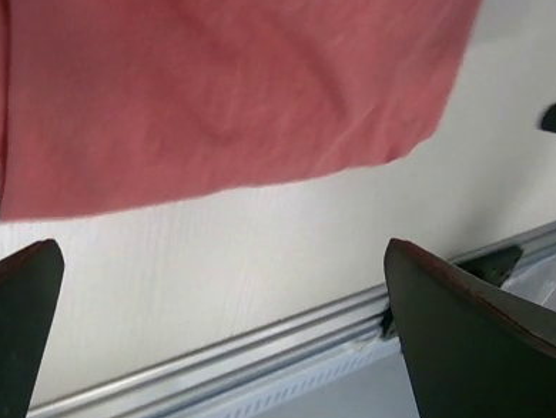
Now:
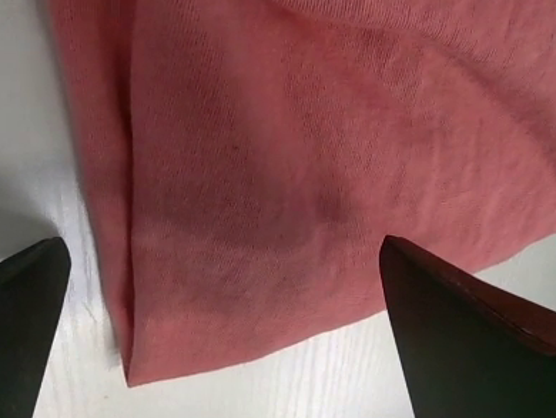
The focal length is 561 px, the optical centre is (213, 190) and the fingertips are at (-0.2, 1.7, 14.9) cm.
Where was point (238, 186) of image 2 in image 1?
[84, 67]
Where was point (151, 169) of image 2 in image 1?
[23, 46]
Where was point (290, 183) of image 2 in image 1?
[122, 72]
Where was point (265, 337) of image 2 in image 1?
[104, 191]
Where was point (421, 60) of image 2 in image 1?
out of view
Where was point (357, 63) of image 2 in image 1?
out of view
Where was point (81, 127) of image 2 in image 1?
out of view
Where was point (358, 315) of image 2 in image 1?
[179, 189]
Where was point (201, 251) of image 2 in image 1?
[57, 114]
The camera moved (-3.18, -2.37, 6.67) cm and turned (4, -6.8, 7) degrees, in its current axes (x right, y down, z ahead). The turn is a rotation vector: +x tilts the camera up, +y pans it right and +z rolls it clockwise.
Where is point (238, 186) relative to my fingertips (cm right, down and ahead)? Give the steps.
Match in image 1: (84, 67)
Lens distortion: small
With the camera's turn undone = (84, 67) rotated by (-4, 6.8, -7) degrees = (142, 122)
Shift in x = 142 − 238 = -96 px
Pixels from centre = 142 − 213 = -71 px
Depth = (focal length × move right − pixels from centre × move ahead) / shift = (561 × (-3.18) − (-71) × 6.67) / (-96) = (-1783.98 − (-473.57)) / (-96) = -1310.41 / (-96) = 13.7 cm
Right of the camera = (x − centre x) × depth / focal length = (238 − 213) × 13.7 / 561 = 0.6 cm
Down from the camera = (y − centre y) × depth / focal length = (186 − 190) × 13.7 / 561 = -0.1 cm
Offset = (right, down, depth) − fingertips = (0.6, -0.1, 13.7) − (-0.2, 1.7, 14.9) = (0.8, -1.8, -1.2) cm
Between the fingers? no
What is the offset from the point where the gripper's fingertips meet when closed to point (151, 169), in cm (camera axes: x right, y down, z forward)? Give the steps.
Match in image 1: (23, 46)
Lens distortion: small
With the camera's turn undone = (23, 46) rotated by (-4, 6.8, -7) degrees = (84, 110)
Shift in x = 84 − 151 = -67 px
Pixels from centre = 84 − 213 = -129 px
Depth = (focal length × move right − pixels from centre × move ahead) / shift = (561 × (-3.18) − (-129) × 6.67) / (-67) = (-1783.98 − (-860.43)) / (-67) = -923.55 / (-67) = 13.8 cm
Right of the camera = (x − centre x) × depth / focal length = (151 − 213) × 13.8 / 561 = -1.5 cm
Down from the camera = (y − centre y) × depth / focal length = (169 − 190) × 13.8 / 561 = -0.5 cm
Offset = (right, down, depth) − fingertips = (-1.5, -0.5, 13.8) − (-0.2, 1.7, 14.9) = (-1.3, -2.2, -1.1) cm
Between the fingers? no
